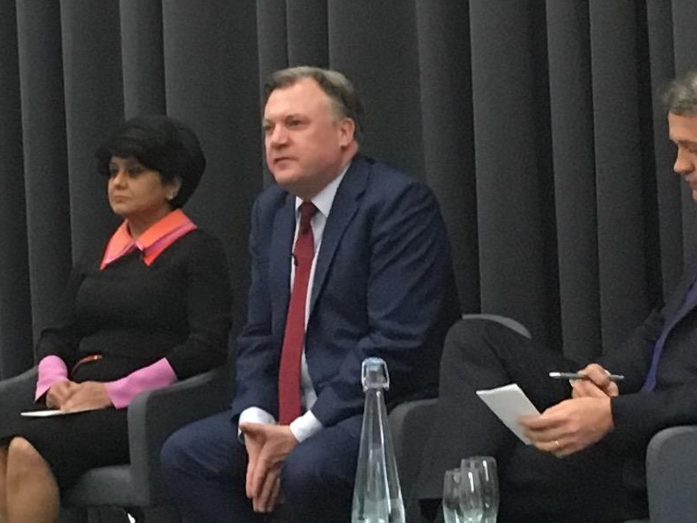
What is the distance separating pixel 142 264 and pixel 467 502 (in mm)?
1648

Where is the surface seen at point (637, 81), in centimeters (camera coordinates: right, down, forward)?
(65, -41, 502)

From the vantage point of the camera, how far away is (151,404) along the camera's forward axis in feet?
14.7

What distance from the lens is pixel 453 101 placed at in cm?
530

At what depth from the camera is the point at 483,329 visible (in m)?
3.97

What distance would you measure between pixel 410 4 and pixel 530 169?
0.59 meters

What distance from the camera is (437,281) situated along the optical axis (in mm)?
4286

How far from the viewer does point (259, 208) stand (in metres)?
4.58

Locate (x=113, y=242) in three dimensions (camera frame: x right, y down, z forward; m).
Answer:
(-0.53, -0.04, 4.91)

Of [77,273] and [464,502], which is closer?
[464,502]

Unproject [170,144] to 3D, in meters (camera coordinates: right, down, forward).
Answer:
(-0.39, -0.25, 4.76)

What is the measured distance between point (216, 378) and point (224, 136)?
4.09 feet

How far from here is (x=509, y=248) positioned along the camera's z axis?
517cm

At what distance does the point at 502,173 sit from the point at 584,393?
1326 millimetres

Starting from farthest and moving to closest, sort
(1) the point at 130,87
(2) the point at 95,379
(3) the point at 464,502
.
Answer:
(1) the point at 130,87 > (2) the point at 95,379 > (3) the point at 464,502

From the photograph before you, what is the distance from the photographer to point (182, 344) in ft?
15.4

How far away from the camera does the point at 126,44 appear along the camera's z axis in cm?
587

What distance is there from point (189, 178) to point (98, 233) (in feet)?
4.02

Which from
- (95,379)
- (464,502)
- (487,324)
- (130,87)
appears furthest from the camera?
(130,87)

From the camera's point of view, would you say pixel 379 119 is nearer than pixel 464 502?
No

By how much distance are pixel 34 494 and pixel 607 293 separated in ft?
4.55

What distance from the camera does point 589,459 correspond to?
3.76m

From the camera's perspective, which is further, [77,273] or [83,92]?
[83,92]
